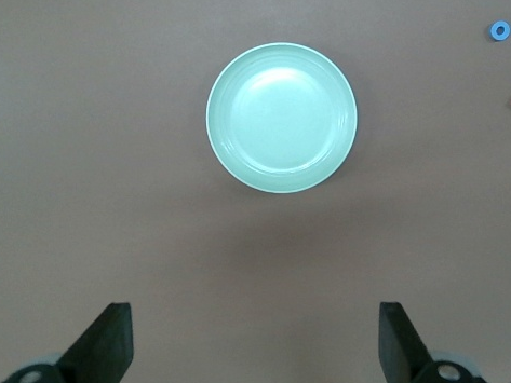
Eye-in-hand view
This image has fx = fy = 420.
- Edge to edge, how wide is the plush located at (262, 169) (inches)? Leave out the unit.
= Not in the image.
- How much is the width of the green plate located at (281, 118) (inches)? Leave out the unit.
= 7.8
